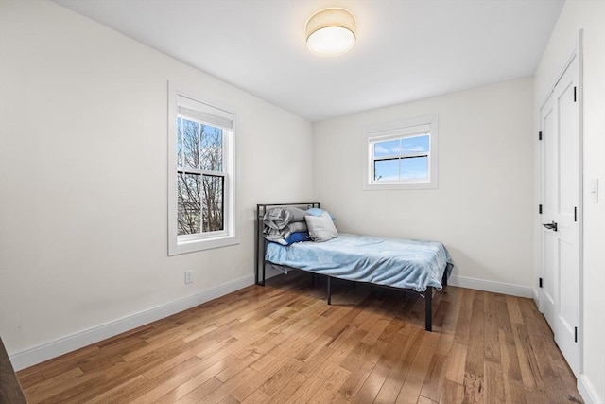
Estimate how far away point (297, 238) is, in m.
3.312
